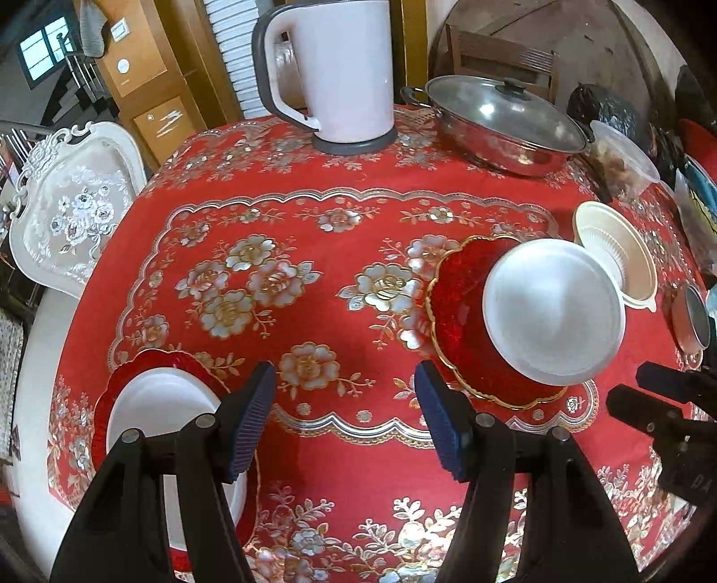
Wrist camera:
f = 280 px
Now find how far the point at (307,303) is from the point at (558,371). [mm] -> 227 mm
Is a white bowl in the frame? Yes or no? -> Yes
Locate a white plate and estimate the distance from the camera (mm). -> (157,417), 181 mm
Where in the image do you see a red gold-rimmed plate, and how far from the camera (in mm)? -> (462,323), 229 mm
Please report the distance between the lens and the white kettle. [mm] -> 265 mm
